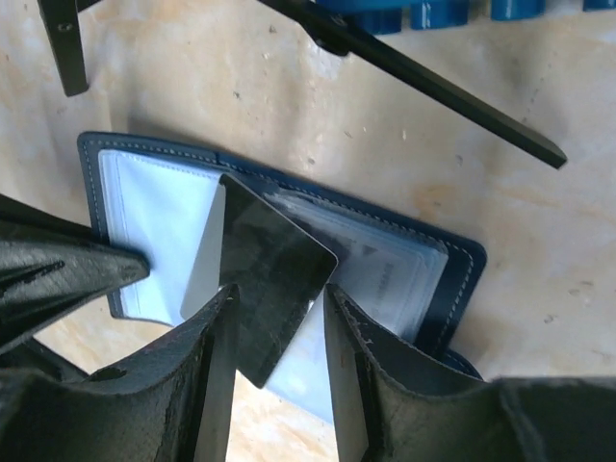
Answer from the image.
**Give the depth of pixel (531,325) relative to the camera. Reply in plain English.**
The distance between the lens and pixel (531,325) is 13.0 cm.

**For this image, is pixel (376,389) less than 10 cm away from the camera?**
yes

**pixel (14,308) further from lens than pixel (379,71)**
yes

**Tell me the distance from the viewpoint to pixel (448,217). Reply in plain English.**
Pixel (448,217) sits 12.9 cm from the camera.

